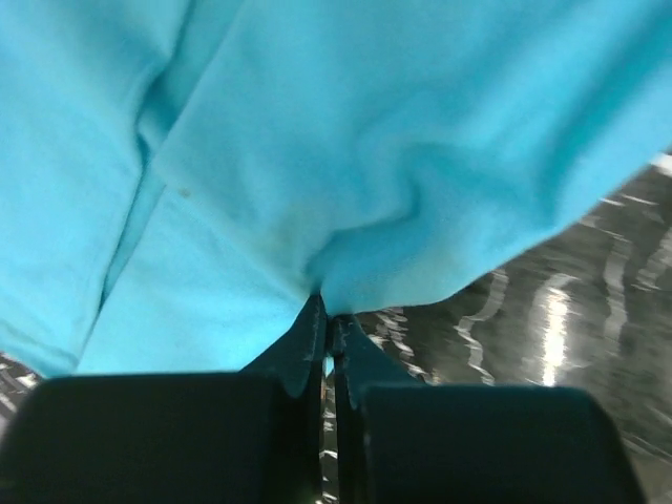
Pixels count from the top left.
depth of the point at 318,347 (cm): 10
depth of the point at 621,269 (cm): 12
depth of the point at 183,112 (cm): 11
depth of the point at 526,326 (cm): 14
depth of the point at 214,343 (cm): 17
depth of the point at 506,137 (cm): 10
